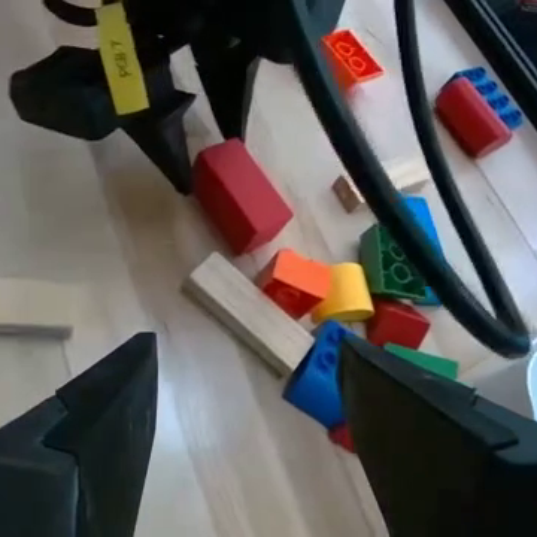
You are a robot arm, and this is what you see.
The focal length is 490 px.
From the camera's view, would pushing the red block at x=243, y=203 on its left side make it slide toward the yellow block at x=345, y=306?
Yes
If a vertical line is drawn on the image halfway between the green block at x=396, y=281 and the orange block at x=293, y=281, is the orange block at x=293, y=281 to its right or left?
Left
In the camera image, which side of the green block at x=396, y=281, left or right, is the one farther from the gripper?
Right
